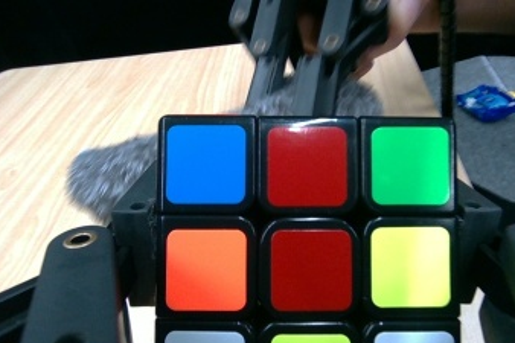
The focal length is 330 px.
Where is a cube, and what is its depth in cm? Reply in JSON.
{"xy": [308, 235], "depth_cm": 6.9}
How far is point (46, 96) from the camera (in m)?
0.438
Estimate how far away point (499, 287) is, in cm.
6.7
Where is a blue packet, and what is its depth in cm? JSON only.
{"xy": [491, 101], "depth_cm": 125.6}
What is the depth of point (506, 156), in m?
1.130
